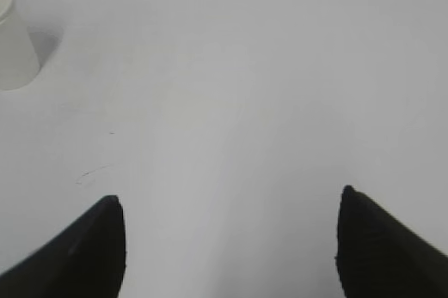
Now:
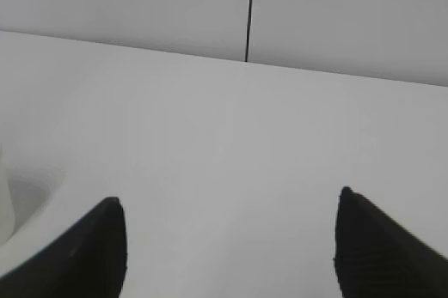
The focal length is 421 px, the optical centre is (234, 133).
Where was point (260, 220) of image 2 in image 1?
[216, 48]
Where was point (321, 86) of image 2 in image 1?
out of view
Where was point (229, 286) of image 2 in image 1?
[196, 95]
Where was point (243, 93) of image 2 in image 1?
out of view
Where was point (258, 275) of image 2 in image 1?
[218, 85]
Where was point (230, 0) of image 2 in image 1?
out of view
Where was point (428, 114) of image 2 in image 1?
out of view
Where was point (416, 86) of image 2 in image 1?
out of view
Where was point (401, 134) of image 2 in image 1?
out of view
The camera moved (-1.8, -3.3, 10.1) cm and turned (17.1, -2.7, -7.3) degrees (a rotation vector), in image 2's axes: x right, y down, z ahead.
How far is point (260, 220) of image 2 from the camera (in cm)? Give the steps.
In image 1: (216, 48)
Lens distortion: small
Without the rotation = (216, 48) rotated by (-17.1, 2.7, 7.3) degrees = (239, 174)
Shift in y = 174 - 220 = -46 px
Pixels from centre = 174 - 133 = 41 px
Depth = (focal length * move down - pixels from centre * move ahead) / shift = (421 * (-3.3) - 41 * 10.1) / (-46) = (-1389.3 - 414.1) / (-46) = -1803.4 / (-46) = 39.2 cm
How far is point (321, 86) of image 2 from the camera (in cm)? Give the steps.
In image 1: out of view, so can't triangulate
Estimated depth ≈ 59.1 cm
